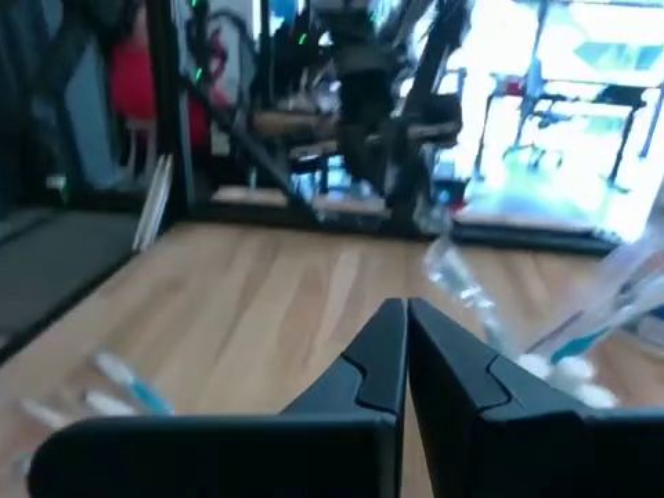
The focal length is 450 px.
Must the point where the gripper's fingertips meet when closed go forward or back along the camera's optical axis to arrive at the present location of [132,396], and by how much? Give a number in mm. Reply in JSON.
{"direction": "forward", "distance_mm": 293}

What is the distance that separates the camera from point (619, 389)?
0.41 metres

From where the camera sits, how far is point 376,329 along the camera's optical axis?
0.09m

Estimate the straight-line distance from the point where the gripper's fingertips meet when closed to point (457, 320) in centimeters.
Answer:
43.9

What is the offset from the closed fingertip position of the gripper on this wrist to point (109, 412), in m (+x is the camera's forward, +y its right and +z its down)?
(0.273, -0.200, 0.116)

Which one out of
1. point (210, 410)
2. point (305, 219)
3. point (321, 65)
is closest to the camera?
point (210, 410)

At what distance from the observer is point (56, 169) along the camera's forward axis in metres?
0.78

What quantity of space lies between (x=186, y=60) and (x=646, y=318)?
0.68 meters

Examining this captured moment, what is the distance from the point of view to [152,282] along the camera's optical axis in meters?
0.58

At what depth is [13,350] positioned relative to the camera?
0.46 m

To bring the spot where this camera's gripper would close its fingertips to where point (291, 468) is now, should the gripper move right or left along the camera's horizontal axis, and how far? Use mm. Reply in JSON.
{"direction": "left", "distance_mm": 23}

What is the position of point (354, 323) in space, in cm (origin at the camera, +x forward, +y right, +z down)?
(51.2, 2.7, 8.4)

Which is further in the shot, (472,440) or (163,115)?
(163,115)

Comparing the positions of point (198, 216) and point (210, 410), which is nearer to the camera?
point (210, 410)

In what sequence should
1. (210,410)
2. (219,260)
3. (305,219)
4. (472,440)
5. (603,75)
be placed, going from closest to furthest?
(472,440), (210,410), (219,260), (305,219), (603,75)

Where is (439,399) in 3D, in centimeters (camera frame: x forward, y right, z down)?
(7.8, 1.9, 2.6)

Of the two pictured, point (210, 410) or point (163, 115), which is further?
point (163, 115)

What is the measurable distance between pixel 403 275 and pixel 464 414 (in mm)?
552

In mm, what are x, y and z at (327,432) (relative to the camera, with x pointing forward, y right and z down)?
(34, 0, 14)

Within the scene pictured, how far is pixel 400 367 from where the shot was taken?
0.07 meters

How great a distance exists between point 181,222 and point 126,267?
15.9cm

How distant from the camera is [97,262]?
0.62 meters

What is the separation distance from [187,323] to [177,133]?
1.072 feet

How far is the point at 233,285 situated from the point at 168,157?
261 mm

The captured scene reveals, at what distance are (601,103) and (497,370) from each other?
14.771ft

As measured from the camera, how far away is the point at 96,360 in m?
0.44

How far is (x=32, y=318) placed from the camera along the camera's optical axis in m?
0.50
